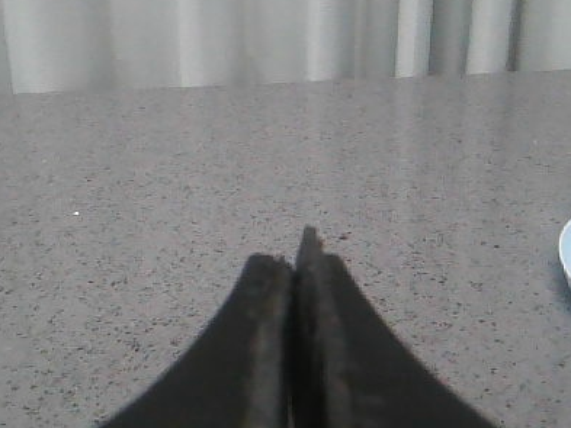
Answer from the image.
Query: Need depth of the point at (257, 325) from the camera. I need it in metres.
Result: 0.096
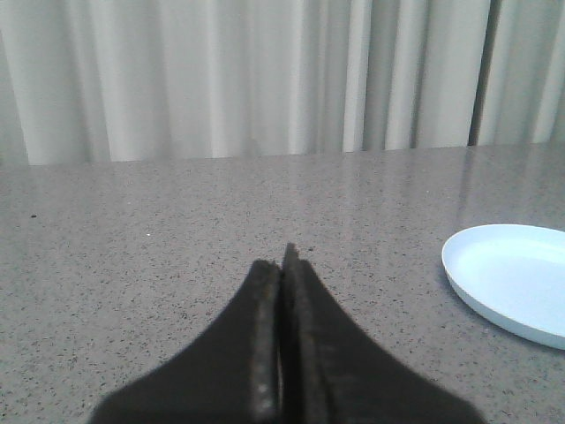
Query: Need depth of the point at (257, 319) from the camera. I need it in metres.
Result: 0.085
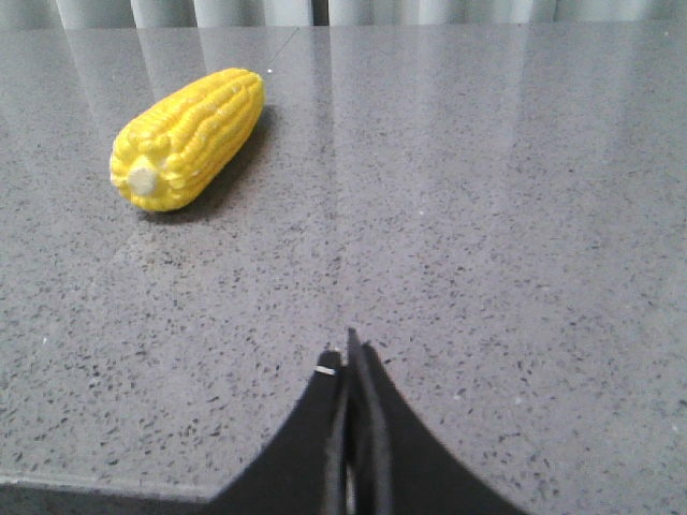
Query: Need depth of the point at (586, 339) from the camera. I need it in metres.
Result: 0.199
